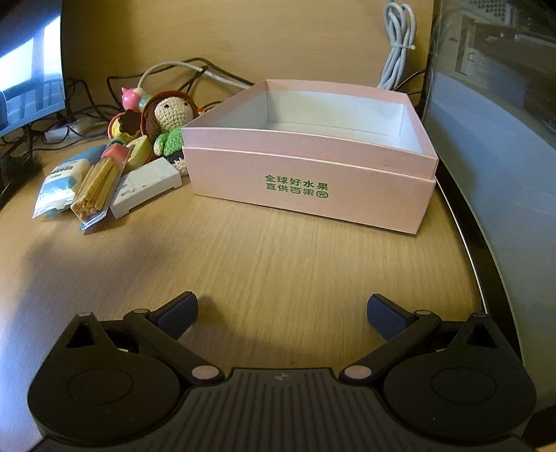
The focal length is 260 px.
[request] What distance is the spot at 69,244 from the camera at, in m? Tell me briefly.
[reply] The z-distance from the camera to the spot at 69,244 is 0.187 metres.
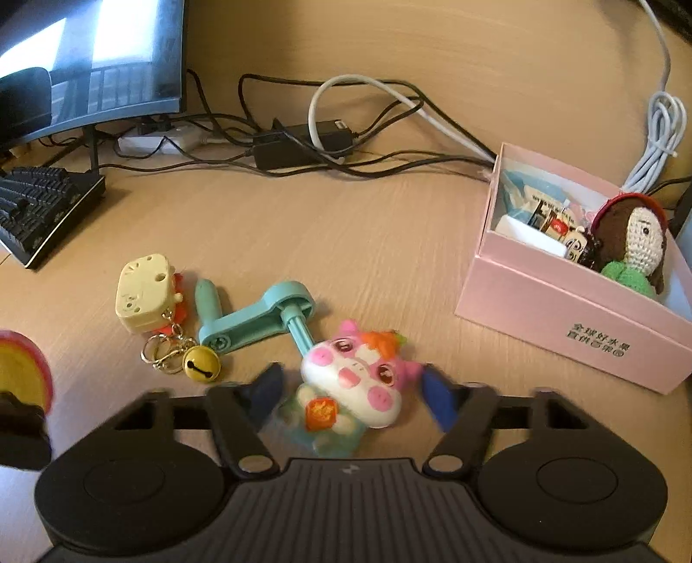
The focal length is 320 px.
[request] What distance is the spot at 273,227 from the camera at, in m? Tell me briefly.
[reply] The z-distance from the camera to the spot at 273,227 is 0.262 metres.
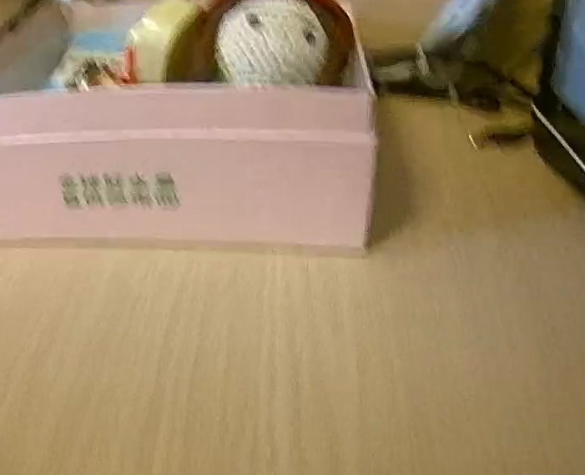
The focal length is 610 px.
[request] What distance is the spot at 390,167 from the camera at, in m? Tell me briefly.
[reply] The z-distance from the camera to the spot at 390,167 is 0.324 metres.
